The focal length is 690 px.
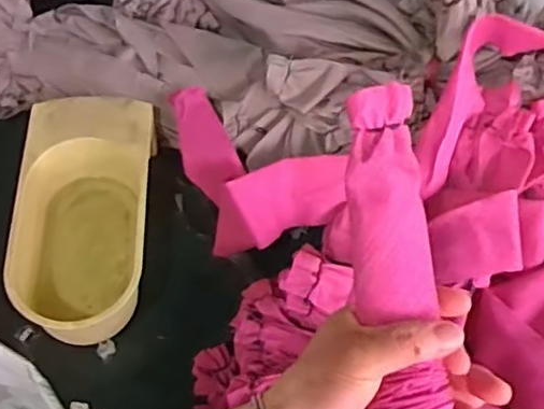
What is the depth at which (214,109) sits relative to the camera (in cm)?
78.9

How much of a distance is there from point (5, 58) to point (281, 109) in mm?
335

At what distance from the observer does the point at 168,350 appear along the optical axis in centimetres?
75.5

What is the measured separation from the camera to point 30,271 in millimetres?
710

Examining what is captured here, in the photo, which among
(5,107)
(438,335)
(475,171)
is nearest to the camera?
(438,335)

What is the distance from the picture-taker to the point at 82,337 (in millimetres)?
705

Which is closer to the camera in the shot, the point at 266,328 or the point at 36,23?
the point at 266,328

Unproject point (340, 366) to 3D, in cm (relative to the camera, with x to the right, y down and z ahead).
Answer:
(3.7, 8.7, 37.0)

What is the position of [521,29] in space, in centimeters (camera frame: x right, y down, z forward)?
(23.9, -16.6, 69.8)

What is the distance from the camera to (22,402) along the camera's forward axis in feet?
3.036

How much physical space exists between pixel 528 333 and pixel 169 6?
588mm

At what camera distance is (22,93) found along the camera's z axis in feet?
2.695

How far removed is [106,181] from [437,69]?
40.6 centimetres

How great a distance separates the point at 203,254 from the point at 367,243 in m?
0.435

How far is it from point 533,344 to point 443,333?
281 millimetres

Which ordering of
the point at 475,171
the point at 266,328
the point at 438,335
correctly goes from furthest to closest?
the point at 475,171 → the point at 266,328 → the point at 438,335

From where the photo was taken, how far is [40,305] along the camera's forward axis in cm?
71.1

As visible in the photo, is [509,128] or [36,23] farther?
[36,23]

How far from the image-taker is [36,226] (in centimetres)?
74.4

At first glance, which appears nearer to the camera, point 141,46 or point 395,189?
point 395,189

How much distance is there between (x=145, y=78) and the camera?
2.692 feet

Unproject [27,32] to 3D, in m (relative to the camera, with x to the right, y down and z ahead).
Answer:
(-0.295, -0.206, 0.834)
